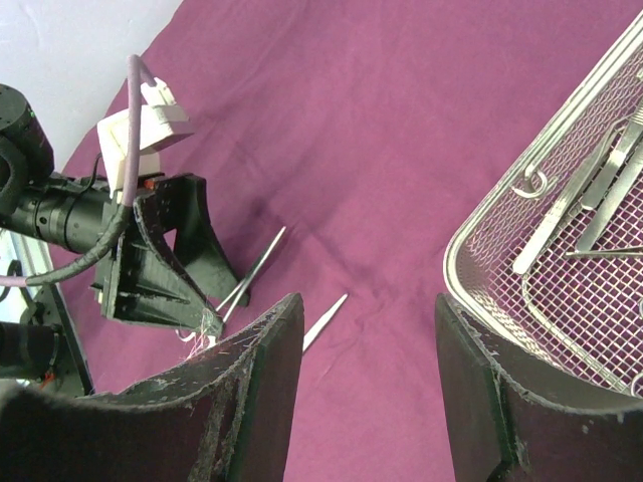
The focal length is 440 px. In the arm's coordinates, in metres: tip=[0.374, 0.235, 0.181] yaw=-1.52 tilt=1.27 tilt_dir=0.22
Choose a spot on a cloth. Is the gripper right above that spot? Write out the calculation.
Cloth: pixel (370, 105)
Spot straight below the gripper: (485, 352)
Offset right in the image ≈ -0.085 m
Offset up in the image ≈ 0.219 m
Image right, in the arm's axes = (cos(yaw), sin(yaw)) = (cos(-1.52), sin(-1.52)) = (0.051, -0.999)
Image up, in the arm's axes = (-sin(yaw), cos(yaw)) = (0.999, 0.051)
Move = offset right × image right + offset up × image up = -0.085 × (0.051, -0.999) + 0.219 × (0.999, 0.051) = (0.214, 0.096) m
Goal = tip + move = (0.374, 0.235) + (0.214, 0.096) = (0.588, 0.331) m
Distance to move = √(0.214² + 0.096²) = 0.235 m
Lined up (within 0.02 m)? 0.235 ≥ 0.02, so no
